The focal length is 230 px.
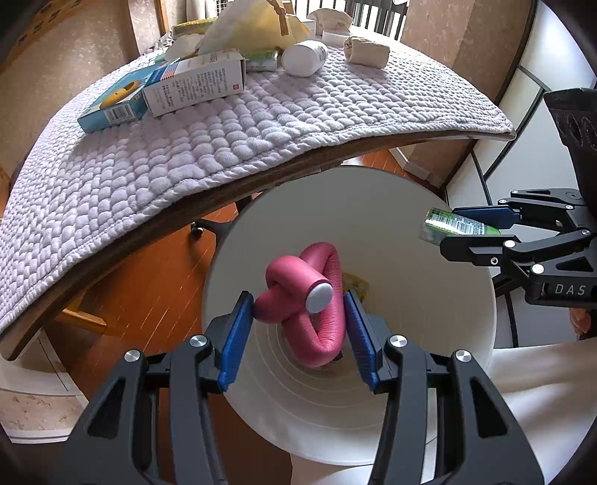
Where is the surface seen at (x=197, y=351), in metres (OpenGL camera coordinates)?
(-0.034, -0.037, -0.068)

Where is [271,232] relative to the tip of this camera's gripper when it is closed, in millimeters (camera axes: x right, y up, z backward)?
(-21, 45, -61)

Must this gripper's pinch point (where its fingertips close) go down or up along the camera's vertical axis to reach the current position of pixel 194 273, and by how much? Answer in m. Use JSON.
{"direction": "down", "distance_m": 0.095}

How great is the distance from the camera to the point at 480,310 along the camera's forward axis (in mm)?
174

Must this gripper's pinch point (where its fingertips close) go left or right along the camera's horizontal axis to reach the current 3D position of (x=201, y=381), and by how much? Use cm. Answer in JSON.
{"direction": "left", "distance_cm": 3.0}

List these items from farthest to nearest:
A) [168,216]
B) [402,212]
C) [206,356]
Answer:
[402,212], [168,216], [206,356]

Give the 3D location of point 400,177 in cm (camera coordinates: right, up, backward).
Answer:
(11.1, 7.1, -21.8)

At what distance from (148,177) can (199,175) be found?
0.107 ft

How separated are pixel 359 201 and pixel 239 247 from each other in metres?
0.123

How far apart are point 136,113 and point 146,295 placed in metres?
1.001

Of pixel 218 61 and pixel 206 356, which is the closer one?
pixel 206 356

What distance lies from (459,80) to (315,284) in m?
0.406

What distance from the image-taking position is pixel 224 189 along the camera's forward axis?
3.99 inches

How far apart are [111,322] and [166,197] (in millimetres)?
1157

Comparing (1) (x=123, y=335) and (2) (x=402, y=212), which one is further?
(1) (x=123, y=335)

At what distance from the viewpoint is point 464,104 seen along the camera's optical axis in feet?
0.549

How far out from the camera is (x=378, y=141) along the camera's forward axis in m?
0.124

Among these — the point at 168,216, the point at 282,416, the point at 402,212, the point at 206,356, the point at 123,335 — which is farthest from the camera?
the point at 123,335

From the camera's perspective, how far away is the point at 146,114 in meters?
0.129

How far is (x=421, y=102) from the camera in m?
0.148

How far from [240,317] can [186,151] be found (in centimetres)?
9.1

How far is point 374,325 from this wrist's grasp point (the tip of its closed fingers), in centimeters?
5.5

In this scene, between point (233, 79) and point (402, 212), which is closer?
point (233, 79)

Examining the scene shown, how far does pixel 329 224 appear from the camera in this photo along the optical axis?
21.3 centimetres

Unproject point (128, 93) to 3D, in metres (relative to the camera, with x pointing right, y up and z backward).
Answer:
(-0.130, 0.116, -0.112)

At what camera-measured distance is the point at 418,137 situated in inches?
5.26

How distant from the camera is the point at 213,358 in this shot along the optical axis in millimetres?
69
